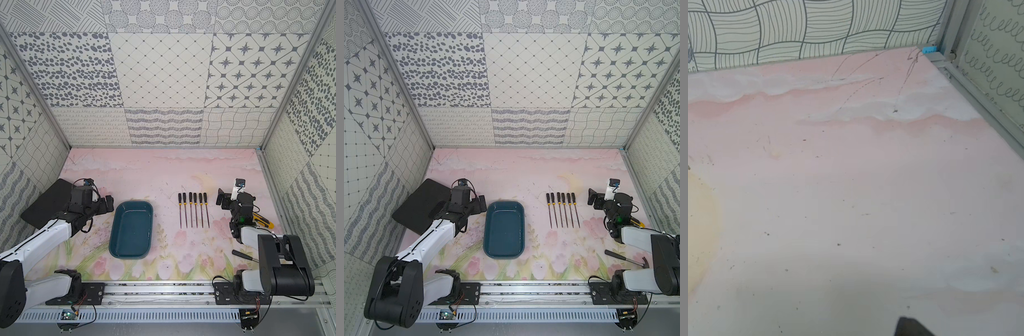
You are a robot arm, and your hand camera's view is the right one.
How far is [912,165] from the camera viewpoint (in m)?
0.290

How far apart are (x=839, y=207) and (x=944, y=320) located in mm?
99

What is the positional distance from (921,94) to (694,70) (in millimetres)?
332

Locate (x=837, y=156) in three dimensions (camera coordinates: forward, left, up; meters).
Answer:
(0.286, 0.020, 0.010)

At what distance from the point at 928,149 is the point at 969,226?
0.275ft

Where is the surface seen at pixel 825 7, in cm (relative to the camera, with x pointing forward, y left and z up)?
(41.8, 4.7, 21.7)

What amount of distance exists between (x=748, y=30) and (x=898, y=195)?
0.317m

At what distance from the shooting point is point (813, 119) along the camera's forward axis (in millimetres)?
322

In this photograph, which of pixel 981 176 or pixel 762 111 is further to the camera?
pixel 762 111

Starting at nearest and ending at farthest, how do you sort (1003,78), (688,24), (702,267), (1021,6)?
1. (702,267)
2. (688,24)
3. (1021,6)
4. (1003,78)

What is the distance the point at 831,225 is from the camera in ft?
0.757

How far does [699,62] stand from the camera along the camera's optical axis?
39.4 cm

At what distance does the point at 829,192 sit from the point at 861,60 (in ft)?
0.771

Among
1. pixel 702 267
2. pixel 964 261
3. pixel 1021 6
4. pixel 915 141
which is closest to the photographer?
pixel 702 267

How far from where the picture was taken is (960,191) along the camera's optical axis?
0.277m

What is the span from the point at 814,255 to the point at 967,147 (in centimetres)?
18.7

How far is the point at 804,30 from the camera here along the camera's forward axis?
0.428 m

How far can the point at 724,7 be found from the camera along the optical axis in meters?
0.364

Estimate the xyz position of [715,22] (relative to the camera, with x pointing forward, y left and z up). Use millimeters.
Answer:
(370, 201, 201)

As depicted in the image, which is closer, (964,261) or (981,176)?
(964,261)

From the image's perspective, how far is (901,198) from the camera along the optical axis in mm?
262

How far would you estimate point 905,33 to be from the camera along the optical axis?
490 mm

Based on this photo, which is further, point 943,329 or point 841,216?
point 841,216
